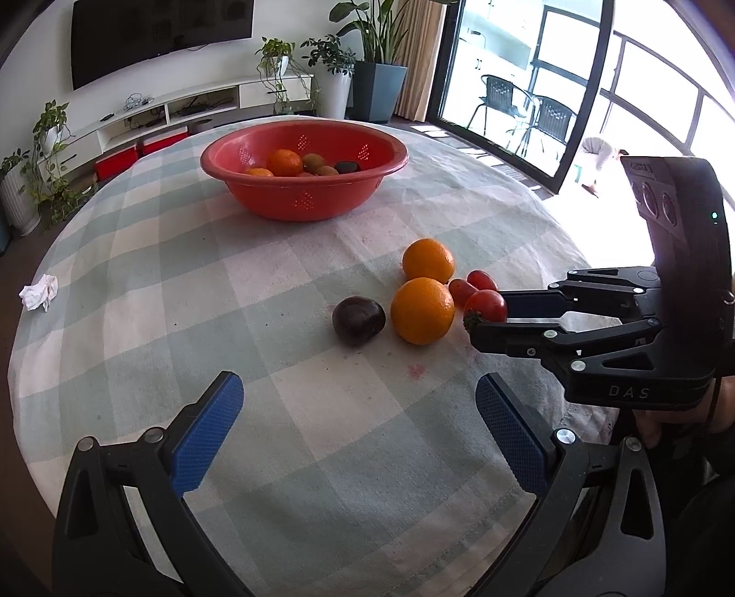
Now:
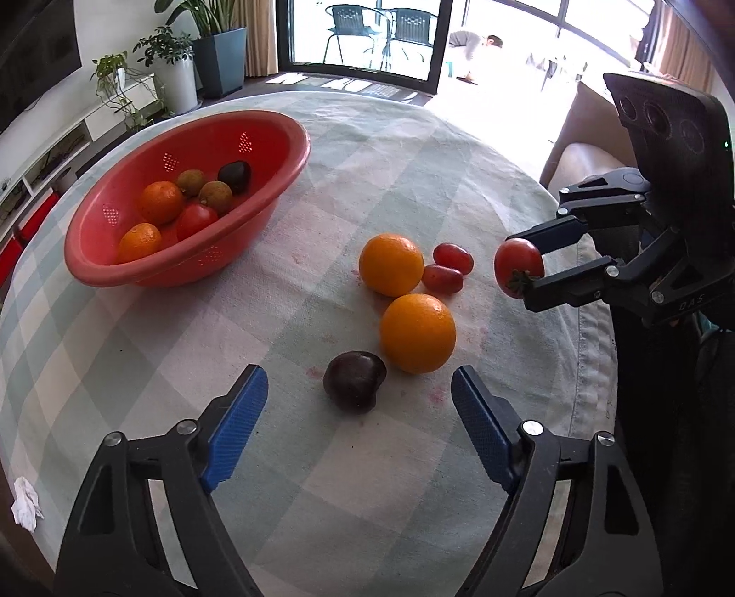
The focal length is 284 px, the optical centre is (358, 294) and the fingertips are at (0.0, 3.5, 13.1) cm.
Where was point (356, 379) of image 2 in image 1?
[360, 314]
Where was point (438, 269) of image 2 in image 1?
[464, 283]
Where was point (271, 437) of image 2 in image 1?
[273, 332]
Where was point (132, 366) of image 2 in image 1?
[205, 250]
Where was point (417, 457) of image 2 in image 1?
[372, 406]
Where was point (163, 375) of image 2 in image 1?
[225, 264]
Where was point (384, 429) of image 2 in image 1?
[359, 369]
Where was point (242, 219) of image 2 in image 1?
[334, 181]
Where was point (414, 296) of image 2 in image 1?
[429, 280]
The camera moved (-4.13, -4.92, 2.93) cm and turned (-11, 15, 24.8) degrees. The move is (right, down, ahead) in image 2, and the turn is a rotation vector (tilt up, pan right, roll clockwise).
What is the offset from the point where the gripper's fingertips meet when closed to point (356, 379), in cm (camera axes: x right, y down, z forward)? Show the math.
Same point in image 1: (360, 314)
Lens distortion: small
With the camera's turn undone = (360, 314) rotated by (11, -15, -24.8) degrees = (283, 274)
Shift in y = 274 - 379 = -105 px
Pixels from centre = 274 - 294 = -20 px
Depth = (focal length · move down - pixels from centre · move ahead) / shift = (284 · (-4.92) - (-20) · 2.93) / (-105) = (-1397.28 - (-58.6)) / (-105) = -1338.68 / (-105) = 12.7 cm
Right of the camera = (x - centre x) · depth / focal length = (356 - 358) · 12.7 / 284 = -0.1 cm
Down from the camera = (y - centre y) · depth / focal length = (379 - 294) · 12.7 / 284 = 3.8 cm
Offset = (right, down, depth) - fingertips = (-0.1, 3.8, 12.7) - (0.0, 3.5, 13.1) = (-0.1, 0.3, -0.4) cm
Is that point where the fingertips would close? yes
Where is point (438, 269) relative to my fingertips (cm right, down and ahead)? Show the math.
Same point in image 1: (464, 283)
Lens distortion: small
With the camera's turn undone = (464, 283) rotated by (11, -15, -24.8) degrees = (364, 203)
Shift in x = 364 - 438 = -74 px
Pixels from centre = 364 - 358 = 6 px
Depth = (focal length · move right - pixels from centre · move ahead) / shift = (284 · (-4.13) - 6 · 2.93) / (-74) = (-1172.92 - 17.58) / (-74) = -1190.5 / (-74) = 16.1 cm
Right of the camera = (x - centre x) · depth / focal length = (438 - 358) · 16.1 / 284 = 4.5 cm
Down from the camera = (y - centre y) · depth / focal length = (269 - 294) · 16.1 / 284 = -1.4 cm
Offset = (right, down, depth) - fingertips = (4.5, -1.4, 16.1) - (0.0, 3.5, 13.1) = (4.5, -4.9, 3.0) cm
Is that point where the fingertips would close? no
